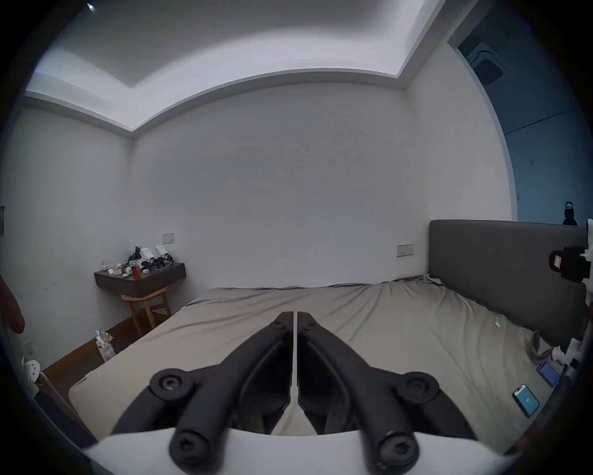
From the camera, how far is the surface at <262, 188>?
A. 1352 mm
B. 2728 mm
A.
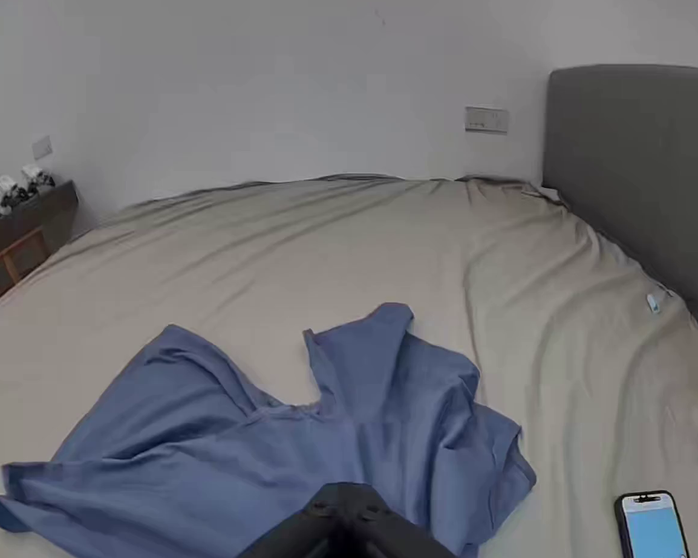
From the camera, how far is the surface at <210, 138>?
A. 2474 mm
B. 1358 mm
B.
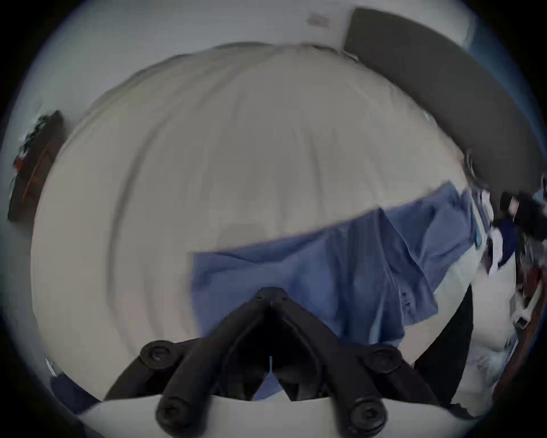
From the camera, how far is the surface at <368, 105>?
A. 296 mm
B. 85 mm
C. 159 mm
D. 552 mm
A.
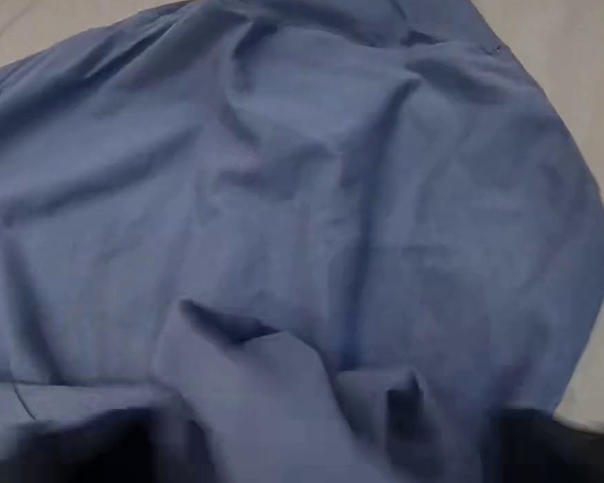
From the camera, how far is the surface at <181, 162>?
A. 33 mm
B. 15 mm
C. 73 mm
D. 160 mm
D.
